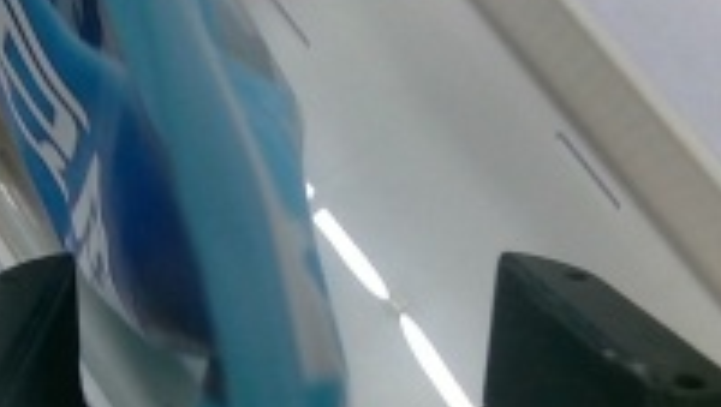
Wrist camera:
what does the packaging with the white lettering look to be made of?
It looks like thin, glossy plastic film.
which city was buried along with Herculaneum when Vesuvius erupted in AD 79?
Pompeii
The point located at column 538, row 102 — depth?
Depth: 31.1 cm.
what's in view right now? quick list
A shiny blue packet with white lettering, a pale glossy surface with slots in it, and two dark gripper fingers.
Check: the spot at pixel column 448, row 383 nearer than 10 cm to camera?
No.
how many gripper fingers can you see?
Two
